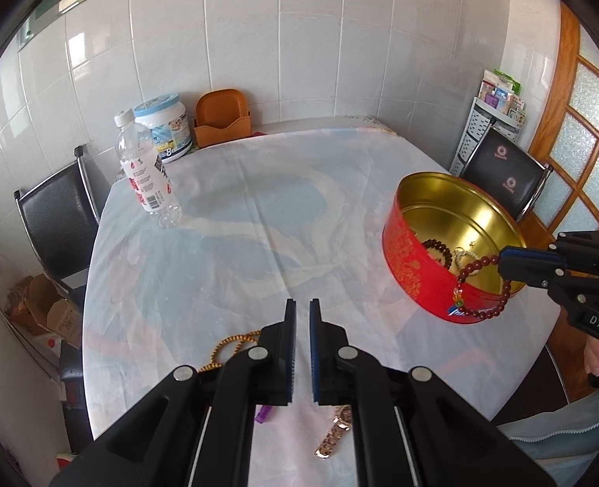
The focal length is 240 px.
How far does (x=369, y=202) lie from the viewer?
1.445ft

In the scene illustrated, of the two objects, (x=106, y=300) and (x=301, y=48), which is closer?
(x=106, y=300)

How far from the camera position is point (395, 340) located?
0.887ft

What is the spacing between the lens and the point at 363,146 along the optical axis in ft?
1.949

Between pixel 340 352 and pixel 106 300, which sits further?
pixel 106 300

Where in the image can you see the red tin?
(413,262)

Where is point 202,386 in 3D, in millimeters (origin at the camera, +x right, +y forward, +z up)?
(-34, 67, -49)

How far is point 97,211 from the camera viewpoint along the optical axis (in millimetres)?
539

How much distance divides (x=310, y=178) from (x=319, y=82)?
0.405 meters

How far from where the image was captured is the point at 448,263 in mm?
341

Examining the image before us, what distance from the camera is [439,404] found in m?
0.050

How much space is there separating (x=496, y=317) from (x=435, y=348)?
0.476 ft

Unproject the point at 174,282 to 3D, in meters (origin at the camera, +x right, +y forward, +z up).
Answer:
(-0.185, 0.317, -0.056)

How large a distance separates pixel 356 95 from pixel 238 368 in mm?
878

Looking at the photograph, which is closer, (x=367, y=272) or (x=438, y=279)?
(x=438, y=279)

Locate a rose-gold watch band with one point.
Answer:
[333,437]

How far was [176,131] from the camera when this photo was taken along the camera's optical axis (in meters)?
0.470

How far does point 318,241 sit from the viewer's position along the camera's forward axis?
1.230ft

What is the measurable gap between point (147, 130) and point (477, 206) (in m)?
0.604
